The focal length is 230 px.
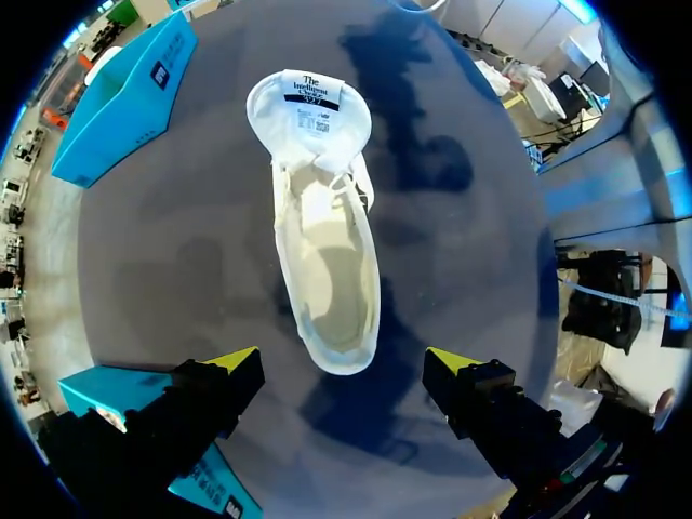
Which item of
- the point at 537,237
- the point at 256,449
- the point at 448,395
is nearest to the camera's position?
the point at 448,395

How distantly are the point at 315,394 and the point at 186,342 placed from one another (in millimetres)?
191

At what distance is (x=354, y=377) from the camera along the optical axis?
259 millimetres

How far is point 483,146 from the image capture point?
282mm

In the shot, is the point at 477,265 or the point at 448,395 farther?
the point at 477,265

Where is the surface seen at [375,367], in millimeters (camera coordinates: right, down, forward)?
(39, 126, 261)

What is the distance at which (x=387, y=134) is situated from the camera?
0.901 feet

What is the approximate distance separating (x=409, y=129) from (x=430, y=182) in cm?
8.7

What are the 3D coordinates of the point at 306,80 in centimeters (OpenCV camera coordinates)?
(-2.0, -10.1, 9.4)

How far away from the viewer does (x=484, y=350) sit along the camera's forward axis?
0.268 metres

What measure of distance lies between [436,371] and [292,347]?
208 mm

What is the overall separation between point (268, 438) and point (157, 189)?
1.359ft

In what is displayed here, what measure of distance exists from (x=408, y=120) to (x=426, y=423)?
444mm

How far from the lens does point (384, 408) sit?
0.259 meters

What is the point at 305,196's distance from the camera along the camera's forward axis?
9.57 inches

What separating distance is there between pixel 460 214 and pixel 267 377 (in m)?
0.330

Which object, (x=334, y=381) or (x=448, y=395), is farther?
(x=334, y=381)

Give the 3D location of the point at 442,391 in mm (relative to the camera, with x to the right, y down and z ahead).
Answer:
(39, 50, 75)

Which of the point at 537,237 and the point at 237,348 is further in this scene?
the point at 537,237

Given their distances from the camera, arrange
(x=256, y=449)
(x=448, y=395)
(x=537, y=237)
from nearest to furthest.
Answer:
1. (x=448, y=395)
2. (x=256, y=449)
3. (x=537, y=237)

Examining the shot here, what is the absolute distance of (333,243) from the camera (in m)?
0.247

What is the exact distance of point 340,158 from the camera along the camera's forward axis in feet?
0.522

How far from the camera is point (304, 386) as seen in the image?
0.839 feet
